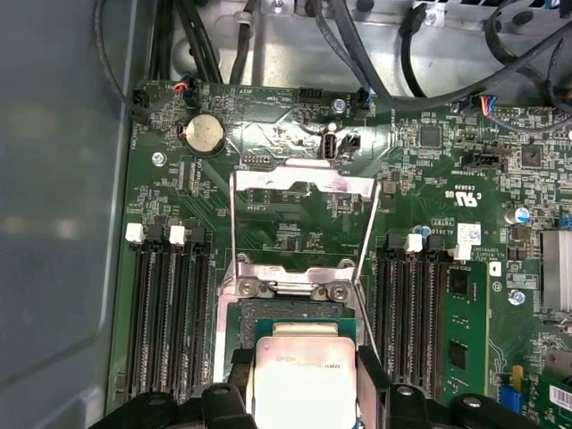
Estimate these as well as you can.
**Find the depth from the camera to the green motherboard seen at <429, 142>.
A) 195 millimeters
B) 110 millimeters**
A)

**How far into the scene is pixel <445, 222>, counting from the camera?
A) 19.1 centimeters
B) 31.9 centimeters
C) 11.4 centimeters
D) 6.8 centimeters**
A)

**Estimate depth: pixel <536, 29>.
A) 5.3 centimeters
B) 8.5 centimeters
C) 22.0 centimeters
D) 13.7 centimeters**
C)

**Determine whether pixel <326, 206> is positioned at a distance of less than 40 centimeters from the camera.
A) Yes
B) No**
A)

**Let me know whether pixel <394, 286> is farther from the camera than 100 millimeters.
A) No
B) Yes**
B)

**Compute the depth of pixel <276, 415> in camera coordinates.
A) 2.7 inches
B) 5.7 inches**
B)

